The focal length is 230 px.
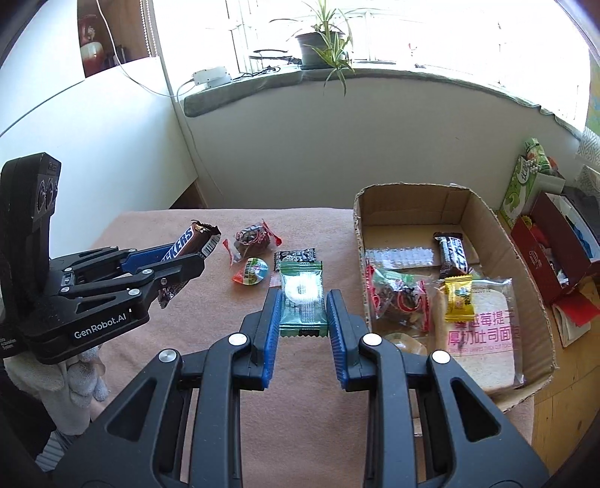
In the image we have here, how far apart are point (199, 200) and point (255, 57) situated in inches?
28.74

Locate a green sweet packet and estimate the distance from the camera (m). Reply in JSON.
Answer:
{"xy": [302, 297], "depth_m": 0.119}

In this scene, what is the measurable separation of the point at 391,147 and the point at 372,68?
0.245 m

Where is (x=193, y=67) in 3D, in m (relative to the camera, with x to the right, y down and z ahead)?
(-0.427, -0.675, 0.659)

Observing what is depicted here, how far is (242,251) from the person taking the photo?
0.948 feet

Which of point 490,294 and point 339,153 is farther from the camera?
point 339,153

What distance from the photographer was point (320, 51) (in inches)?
14.18

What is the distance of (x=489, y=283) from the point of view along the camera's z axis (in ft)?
0.523

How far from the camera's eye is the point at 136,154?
534 millimetres

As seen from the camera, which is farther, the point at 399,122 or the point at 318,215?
the point at 399,122

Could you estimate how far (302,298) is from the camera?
0.118m

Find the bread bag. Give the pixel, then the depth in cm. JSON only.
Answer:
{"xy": [484, 338], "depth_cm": 13.3}

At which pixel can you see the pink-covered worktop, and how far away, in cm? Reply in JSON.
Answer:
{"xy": [293, 405], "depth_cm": 16.2}

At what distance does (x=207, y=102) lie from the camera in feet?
2.006

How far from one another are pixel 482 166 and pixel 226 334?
2.709ft

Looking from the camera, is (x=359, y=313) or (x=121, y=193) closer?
(x=359, y=313)

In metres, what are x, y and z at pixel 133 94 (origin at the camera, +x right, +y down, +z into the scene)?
(-0.504, -0.429, 0.455)

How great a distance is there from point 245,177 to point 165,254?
2.197 ft

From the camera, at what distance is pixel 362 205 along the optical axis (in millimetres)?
280

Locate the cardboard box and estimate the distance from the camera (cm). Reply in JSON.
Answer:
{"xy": [488, 222], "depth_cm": 21.3}

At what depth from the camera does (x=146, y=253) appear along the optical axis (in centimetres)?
15.5
